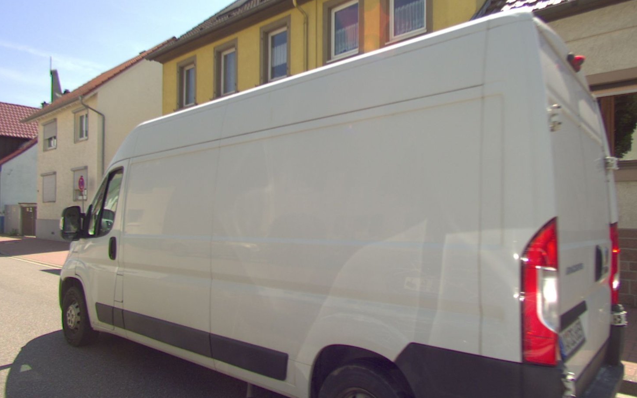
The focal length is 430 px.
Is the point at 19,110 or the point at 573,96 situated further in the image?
the point at 19,110

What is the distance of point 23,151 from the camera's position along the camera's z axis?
101ft

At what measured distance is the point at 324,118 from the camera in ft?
8.65

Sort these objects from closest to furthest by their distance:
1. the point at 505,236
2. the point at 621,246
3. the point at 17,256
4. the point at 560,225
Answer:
the point at 621,246, the point at 560,225, the point at 505,236, the point at 17,256

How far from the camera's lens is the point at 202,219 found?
328 centimetres

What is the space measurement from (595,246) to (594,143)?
39cm

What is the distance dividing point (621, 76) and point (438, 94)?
76 centimetres

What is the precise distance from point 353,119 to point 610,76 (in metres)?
1.24

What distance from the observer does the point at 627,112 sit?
1.60 metres

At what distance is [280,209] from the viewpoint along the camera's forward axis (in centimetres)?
278

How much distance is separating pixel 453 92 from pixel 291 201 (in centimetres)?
115

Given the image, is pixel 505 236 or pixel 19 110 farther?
pixel 19 110

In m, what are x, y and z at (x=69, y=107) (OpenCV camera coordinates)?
(-11.79, -4.22, 20.93)

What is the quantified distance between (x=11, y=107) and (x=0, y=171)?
778cm

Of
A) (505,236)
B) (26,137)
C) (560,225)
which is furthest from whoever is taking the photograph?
(26,137)

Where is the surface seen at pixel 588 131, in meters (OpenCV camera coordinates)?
(1.07, -0.26, 1.70)

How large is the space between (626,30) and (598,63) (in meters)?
0.15

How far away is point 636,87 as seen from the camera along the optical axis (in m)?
1.60

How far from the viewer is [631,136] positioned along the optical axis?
1589mm

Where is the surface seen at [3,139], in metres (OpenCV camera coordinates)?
(-23.24, -4.25, 32.64)

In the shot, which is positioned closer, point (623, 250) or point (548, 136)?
point (623, 250)

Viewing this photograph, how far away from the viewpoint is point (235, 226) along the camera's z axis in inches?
121

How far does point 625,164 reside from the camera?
159 cm
